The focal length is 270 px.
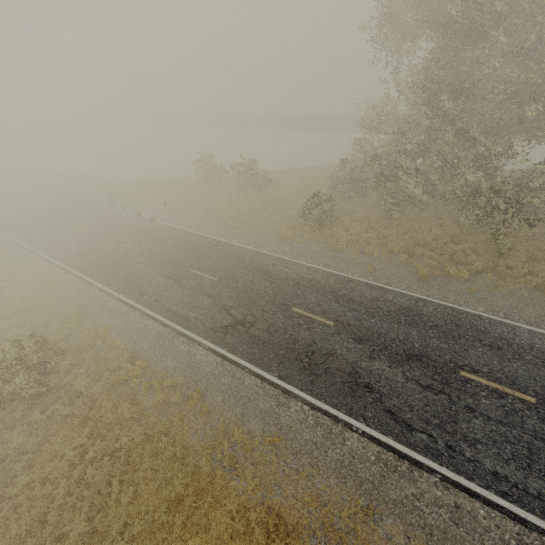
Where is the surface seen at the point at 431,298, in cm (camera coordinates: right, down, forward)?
(789, 129, 1354)

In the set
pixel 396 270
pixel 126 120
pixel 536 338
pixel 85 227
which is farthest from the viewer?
pixel 126 120

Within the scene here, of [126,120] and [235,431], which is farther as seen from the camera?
[126,120]

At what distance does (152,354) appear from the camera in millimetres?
13180

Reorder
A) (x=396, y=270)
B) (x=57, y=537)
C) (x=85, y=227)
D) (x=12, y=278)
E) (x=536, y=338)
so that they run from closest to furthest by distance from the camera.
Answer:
1. (x=57, y=537)
2. (x=536, y=338)
3. (x=396, y=270)
4. (x=12, y=278)
5. (x=85, y=227)

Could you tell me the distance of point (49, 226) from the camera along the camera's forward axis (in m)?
24.7

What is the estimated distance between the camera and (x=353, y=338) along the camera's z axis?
12.2m

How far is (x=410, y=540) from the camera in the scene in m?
7.51

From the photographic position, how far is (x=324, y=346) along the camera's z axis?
12.1 metres

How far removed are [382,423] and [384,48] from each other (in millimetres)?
19532

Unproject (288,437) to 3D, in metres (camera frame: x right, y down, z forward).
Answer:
(0.57, 5.91, 9.78)

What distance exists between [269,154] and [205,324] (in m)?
27.6

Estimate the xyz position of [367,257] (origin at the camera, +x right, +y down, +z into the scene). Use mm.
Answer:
(5815, -913, 16688)

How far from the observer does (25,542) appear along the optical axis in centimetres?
848

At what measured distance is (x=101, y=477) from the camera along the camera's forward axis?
920 centimetres

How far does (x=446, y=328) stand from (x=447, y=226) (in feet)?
30.0

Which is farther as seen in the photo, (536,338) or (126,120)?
(126,120)

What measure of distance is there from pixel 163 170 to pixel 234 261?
2446 cm

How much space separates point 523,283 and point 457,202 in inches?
221

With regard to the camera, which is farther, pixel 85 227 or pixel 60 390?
pixel 85 227

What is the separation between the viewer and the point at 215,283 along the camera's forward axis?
16.1 metres
